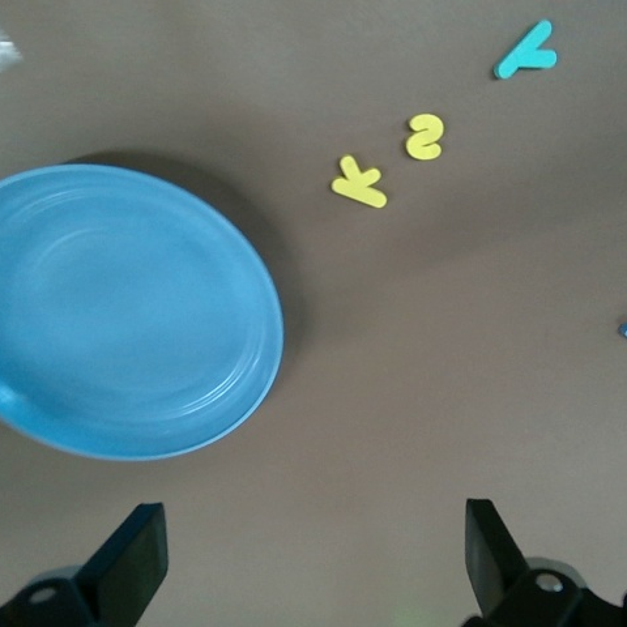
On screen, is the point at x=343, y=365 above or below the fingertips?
above
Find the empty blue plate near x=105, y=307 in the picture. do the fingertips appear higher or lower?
lower
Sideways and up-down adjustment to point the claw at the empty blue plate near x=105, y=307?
left by 14 cm; up by 6 cm
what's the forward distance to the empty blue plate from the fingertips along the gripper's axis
about 15 cm
